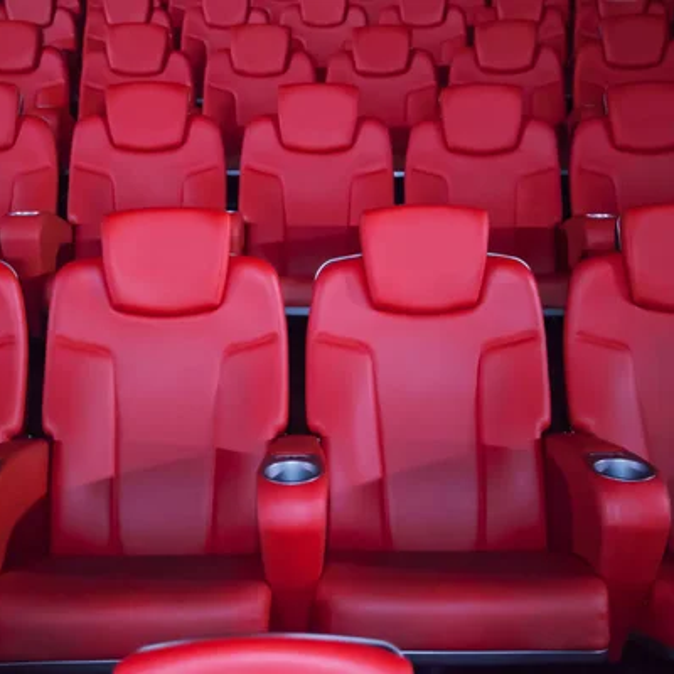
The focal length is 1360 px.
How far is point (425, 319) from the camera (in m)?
2.558
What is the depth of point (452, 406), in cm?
254.5
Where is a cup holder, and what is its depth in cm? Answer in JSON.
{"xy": [622, 467], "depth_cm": 228.8}
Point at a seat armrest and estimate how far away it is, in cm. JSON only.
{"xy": [609, 519], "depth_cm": 218.5}
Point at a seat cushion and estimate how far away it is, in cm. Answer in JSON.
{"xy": [117, 607], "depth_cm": 219.0}
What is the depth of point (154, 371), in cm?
252.1
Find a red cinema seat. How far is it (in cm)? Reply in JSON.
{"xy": [165, 465], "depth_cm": 249.8}
